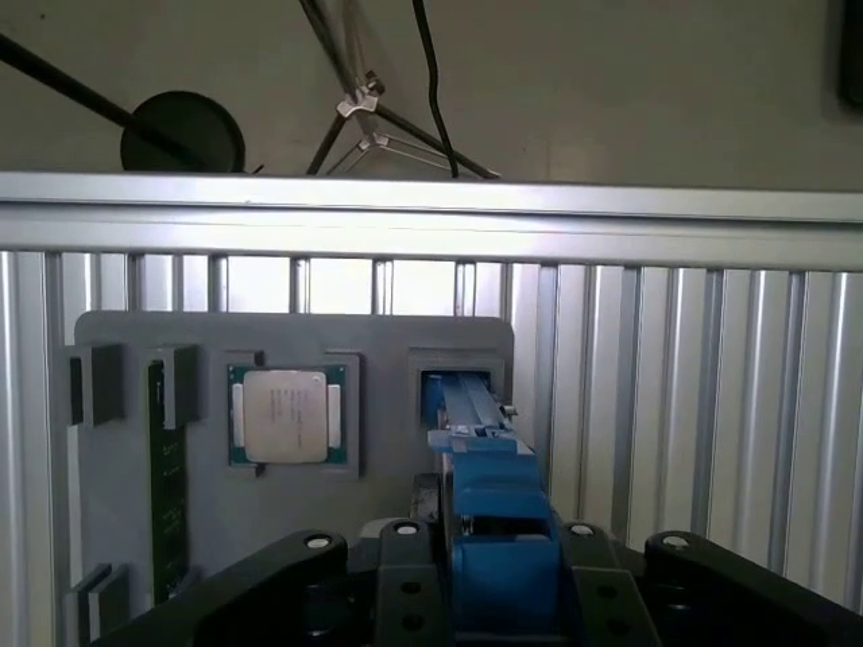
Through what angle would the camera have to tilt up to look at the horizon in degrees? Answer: ~88°.
